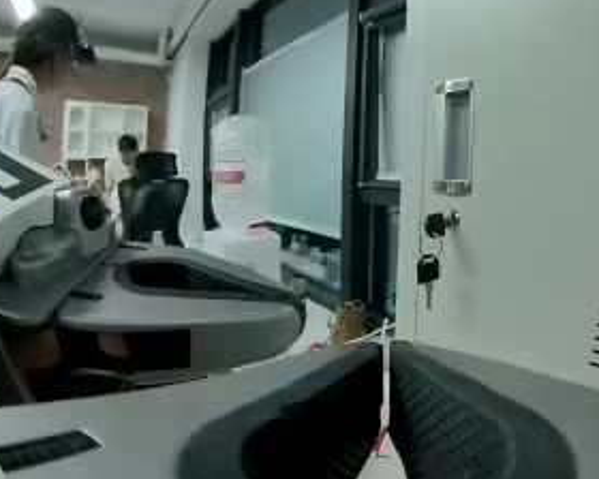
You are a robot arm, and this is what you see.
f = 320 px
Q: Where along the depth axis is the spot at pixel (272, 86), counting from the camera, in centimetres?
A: ~229.2 cm
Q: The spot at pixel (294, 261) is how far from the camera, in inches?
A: ~94.3 in
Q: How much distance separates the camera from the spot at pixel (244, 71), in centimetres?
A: ~273.1 cm
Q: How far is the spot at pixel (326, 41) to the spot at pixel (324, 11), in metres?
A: ~0.319 m
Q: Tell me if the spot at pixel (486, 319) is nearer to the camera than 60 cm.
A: Yes
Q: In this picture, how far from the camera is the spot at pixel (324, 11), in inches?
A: ~69.9 in
